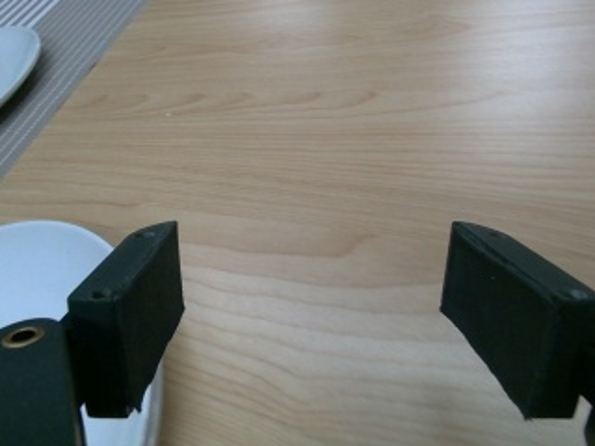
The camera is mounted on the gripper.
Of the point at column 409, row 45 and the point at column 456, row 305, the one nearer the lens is the point at column 456, row 305.
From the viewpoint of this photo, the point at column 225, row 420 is 151 millimetres away.
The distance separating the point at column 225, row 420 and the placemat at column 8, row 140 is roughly 291 millimetres.
